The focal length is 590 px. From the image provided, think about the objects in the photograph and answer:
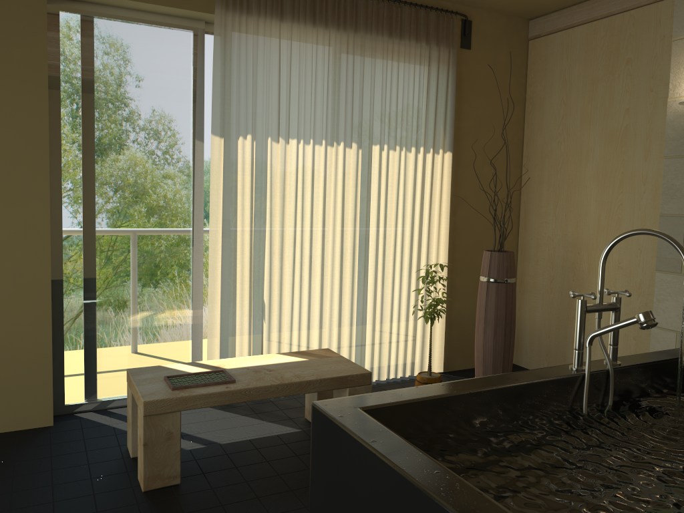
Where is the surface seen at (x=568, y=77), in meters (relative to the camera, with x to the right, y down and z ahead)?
(1.59, -1.20, 4.18)

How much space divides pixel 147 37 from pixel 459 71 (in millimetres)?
2135

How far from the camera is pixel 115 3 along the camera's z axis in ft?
10.7

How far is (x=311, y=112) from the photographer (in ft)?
12.2

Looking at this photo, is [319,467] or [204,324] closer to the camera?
[319,467]

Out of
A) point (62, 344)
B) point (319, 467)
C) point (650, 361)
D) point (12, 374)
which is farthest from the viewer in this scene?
point (62, 344)

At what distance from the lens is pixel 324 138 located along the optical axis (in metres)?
3.78

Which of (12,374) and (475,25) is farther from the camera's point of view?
(475,25)

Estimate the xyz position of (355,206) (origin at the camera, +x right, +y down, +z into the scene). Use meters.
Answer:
(0.09, -0.27, 3.91)

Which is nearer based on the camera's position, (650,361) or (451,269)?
(650,361)

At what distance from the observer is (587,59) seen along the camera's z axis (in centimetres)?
403

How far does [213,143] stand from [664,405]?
2611 mm

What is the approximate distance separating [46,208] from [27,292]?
0.45 m

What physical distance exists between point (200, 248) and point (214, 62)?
111cm

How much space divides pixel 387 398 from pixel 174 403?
4.34 feet

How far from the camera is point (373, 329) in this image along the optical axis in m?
4.06

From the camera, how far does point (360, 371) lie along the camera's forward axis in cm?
301

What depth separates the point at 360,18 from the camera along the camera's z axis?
3.81 meters

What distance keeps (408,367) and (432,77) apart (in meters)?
2.04

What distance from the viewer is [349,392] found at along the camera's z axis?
2954 millimetres

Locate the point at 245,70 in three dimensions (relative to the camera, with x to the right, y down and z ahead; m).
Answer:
(-0.57, -1.04, 3.49)

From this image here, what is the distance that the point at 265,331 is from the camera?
3709 millimetres

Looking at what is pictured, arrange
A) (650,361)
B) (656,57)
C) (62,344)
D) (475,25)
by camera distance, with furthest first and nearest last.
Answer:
(475,25)
(656,57)
(62,344)
(650,361)
